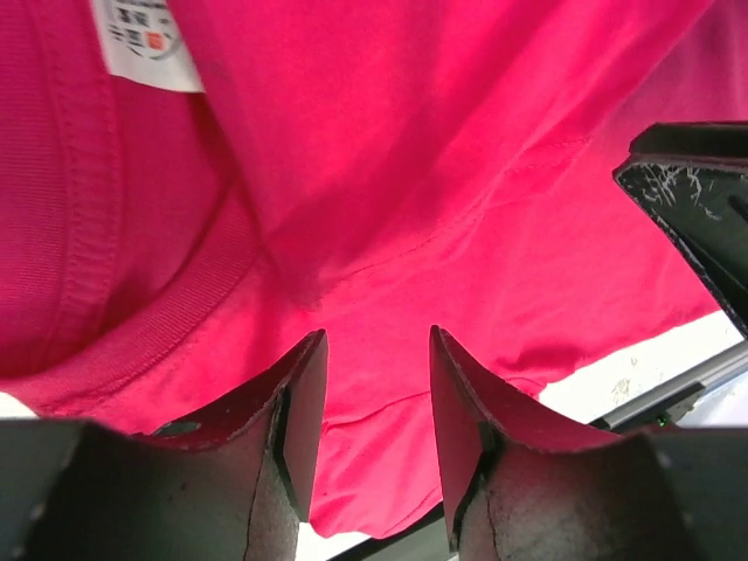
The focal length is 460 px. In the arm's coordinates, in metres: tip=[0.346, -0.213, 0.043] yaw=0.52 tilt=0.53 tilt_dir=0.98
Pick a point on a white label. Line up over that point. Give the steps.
White label: pixel (144, 47)
Where the gripper would land: (348, 303)
Gap right in the picture: about -0.043 m
Gap up in the picture: about 0.087 m
Picture right, in the arm's axes = (cos(yaw), sin(yaw)) = (cos(0.52), sin(0.52)) = (0.868, 0.497)
Picture up, in the arm's axes = (-sin(yaw), cos(yaw)) = (-0.497, 0.868)
Move = gap right * picture right + gap up * picture up = -0.043 * (0.868, 0.497) + 0.087 * (-0.497, 0.868) = (-0.081, 0.054) m
Target = tip + move = (0.346, -0.213) + (-0.081, 0.054) = (0.265, -0.159) m
Length of the move = sqrt((-0.081)^2 + 0.054^2) = 0.097 m
Lined up to begin with (within 0.02 m)? 0.097 >= 0.02, so no
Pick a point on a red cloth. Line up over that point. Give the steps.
Red cloth: pixel (386, 170)
Where the gripper would land: (348, 303)
Gap right in the picture: about 0.017 m
Gap up in the picture: about 0.046 m
Picture right, in the arm's axes = (cos(yaw), sin(yaw)) = (cos(0.52), sin(0.52)) = (0.868, 0.497)
Picture up, in the arm's axes = (-sin(yaw), cos(yaw)) = (-0.497, 0.868)
Move = gap right * picture right + gap up * picture up = 0.017 * (0.868, 0.497) + 0.046 * (-0.497, 0.868) = (-0.008, 0.048) m
Target = tip + move = (0.346, -0.213) + (-0.008, 0.048) = (0.338, -0.165) m
Length of the move = sqrt((-0.008)^2 + 0.048^2) = 0.049 m
Lined up to begin with (within 0.02 m)? 0.049 >= 0.02, so no
